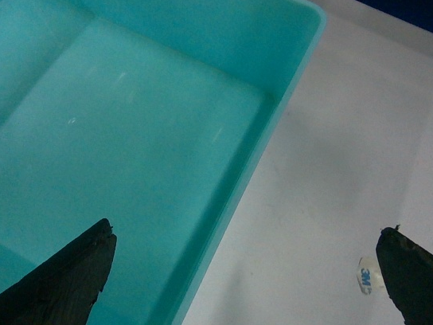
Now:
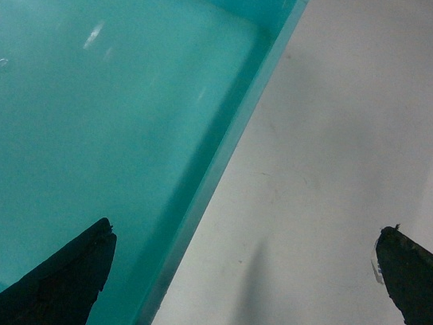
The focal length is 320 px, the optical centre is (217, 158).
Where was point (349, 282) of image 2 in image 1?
[339, 291]
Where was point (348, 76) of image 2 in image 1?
[335, 128]
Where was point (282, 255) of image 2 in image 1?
[284, 269]
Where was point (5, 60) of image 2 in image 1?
[75, 120]
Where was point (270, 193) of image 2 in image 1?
[274, 220]
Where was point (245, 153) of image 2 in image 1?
[255, 189]
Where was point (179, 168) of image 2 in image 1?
[204, 200]
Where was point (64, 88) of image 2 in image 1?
[118, 139]
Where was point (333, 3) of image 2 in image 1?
[323, 71]
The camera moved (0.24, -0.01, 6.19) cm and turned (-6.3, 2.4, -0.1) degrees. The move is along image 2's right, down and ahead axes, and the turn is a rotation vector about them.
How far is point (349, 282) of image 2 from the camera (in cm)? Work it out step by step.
Match in image 1: (339, 291)
Lens distortion: small
Corrected for the turn = (339, 291) rotated by (6.3, -2.4, 0.1) degrees = (319, 250)
Shift in y = 250 - 282 = -32 px
Pixels from centre = 250 - 158 = 92 px
Depth = (focal length * move down - pixels from centre * move ahead) / shift = (320 * (-0.01) - 92 * 6.19) / (-32) = (-3.2 - 569.48) / (-32) = -572.68 / (-32) = 17.9 cm
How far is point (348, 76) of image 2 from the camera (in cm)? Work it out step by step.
Match in image 1: (335, 128)
Lens distortion: small
Corrected for the turn = (335, 128) rotated by (6.3, -2.4, 0.1) degrees = (322, 93)
Shift in x = 322 - 348 = -26 px
Pixels from centre = 322 - 217 = 105 px
Depth = (focal length * move right - pixels from centre * move ahead) / shift = (320 * 0.24 - 105 * 6.19) / (-26) = (76.8 - 649.95) / (-26) = -573.15 / (-26) = 22.0 cm
